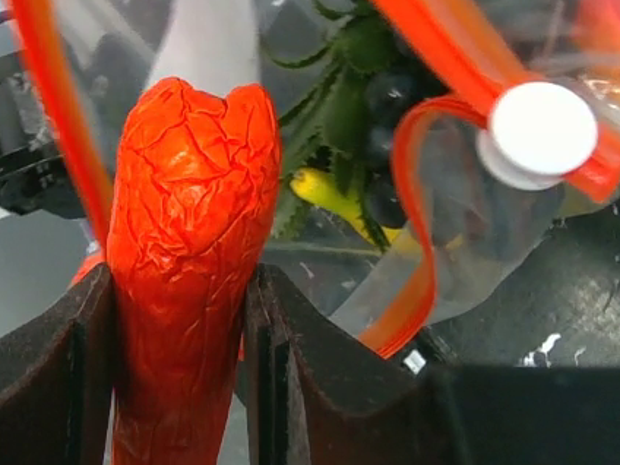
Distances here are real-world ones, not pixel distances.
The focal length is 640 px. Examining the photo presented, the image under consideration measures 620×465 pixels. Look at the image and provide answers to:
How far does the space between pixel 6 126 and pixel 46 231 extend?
230mm

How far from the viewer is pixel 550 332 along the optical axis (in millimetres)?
310

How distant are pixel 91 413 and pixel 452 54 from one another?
84 millimetres

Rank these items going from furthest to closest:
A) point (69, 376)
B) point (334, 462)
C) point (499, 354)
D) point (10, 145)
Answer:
point (499, 354)
point (10, 145)
point (69, 376)
point (334, 462)

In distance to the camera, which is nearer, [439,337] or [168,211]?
[168,211]

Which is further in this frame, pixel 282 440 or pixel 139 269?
pixel 139 269

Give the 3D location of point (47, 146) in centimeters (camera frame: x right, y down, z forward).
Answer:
(-13.0, -4.2, 29.9)

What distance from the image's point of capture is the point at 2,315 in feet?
1.827

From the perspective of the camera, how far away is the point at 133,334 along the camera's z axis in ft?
0.407

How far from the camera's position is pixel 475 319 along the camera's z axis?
32.7cm

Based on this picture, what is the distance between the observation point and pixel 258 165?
12.1cm

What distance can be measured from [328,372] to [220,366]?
0.178ft

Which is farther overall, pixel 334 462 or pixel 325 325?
pixel 325 325

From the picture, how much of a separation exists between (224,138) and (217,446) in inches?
2.81

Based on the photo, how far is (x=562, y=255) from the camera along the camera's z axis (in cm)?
30.5

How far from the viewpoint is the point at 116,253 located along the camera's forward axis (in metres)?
0.122

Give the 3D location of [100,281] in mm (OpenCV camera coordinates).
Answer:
(-42, 10, 123)

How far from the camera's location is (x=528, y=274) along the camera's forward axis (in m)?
0.313

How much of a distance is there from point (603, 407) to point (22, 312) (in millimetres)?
576

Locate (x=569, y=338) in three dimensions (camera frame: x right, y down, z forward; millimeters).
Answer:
(115, 47, 306)

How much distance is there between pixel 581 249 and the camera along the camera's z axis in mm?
300

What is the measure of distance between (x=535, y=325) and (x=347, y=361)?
0.247 meters

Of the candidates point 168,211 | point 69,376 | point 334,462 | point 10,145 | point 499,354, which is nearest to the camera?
point 334,462
